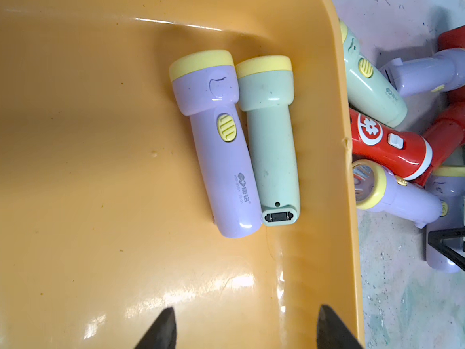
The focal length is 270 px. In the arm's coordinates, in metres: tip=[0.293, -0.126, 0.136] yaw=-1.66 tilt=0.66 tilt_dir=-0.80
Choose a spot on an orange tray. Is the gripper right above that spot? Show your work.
Orange tray: at (45, 230)
Where the gripper would land: (175, 232)
Error right in the image: about -0.081 m
Error up in the image: about 0.011 m
Image right, in the arm's axes = (cos(yaw), sin(yaw)) = (cos(-1.66), sin(-1.66)) = (-0.089, -0.996)
Image up, in the arm's axes = (-sin(yaw), cos(yaw)) = (0.996, -0.089)
Move = error right * image right + error up * image up = -0.081 * (-0.089, -0.996) + 0.011 * (0.996, -0.089) = (0.018, 0.080) m
Goal = tip + move = (0.293, -0.126) + (0.018, 0.080) = (0.311, -0.046) m
Length of the move = sqrt(0.018^2 + 0.080^2) = 0.082 m
Lined up (within 0.02 m)? 0.082 >= 0.02, so no
